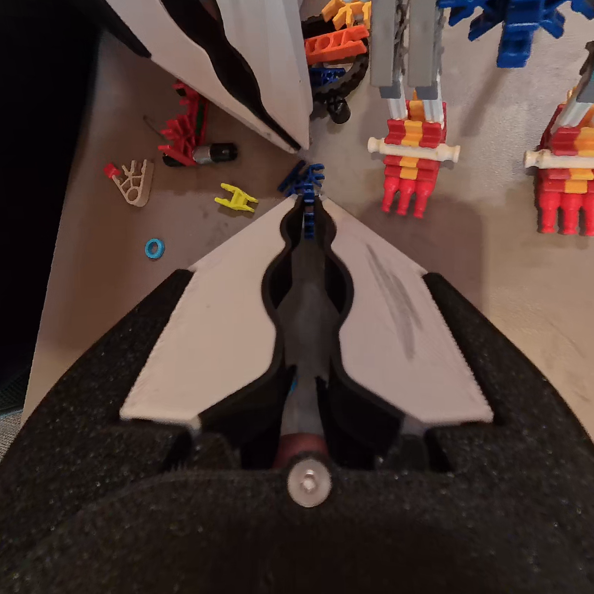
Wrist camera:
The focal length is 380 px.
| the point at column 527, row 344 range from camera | 5.1 inches. |
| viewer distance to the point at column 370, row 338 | 3.1 inches. |
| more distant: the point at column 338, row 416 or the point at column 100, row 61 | The point at column 100, row 61. |
